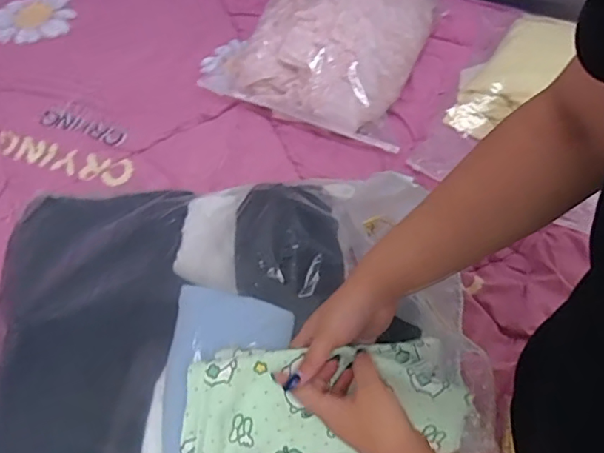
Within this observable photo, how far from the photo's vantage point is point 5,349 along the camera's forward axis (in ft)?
2.19

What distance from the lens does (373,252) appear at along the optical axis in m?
0.46

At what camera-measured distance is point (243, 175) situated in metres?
0.88

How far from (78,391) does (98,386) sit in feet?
0.08

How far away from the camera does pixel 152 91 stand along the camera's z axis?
959 mm

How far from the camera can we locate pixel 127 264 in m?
0.69

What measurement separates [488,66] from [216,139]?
45.7 cm

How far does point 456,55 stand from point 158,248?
619mm

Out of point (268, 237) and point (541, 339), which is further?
point (268, 237)

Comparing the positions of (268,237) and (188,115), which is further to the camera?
(188,115)

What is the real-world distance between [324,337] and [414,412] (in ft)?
0.36

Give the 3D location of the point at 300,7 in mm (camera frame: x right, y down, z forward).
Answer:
(-2, -341, 864)

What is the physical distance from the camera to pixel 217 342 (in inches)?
23.41

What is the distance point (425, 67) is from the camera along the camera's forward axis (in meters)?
0.94

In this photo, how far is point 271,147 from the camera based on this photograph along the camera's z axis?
904mm

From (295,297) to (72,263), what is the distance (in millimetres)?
309

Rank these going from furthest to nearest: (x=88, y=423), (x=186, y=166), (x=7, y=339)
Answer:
1. (x=186, y=166)
2. (x=7, y=339)
3. (x=88, y=423)

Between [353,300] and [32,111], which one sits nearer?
[353,300]

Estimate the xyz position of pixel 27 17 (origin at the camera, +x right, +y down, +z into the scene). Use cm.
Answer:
(-50.6, -38.2, 103.1)

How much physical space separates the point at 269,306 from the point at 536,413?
30.3 centimetres

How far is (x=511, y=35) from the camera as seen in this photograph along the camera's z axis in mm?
881

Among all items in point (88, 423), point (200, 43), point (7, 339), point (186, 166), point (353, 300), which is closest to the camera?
point (353, 300)

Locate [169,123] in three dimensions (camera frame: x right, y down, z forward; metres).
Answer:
(-0.224, -0.173, 0.928)
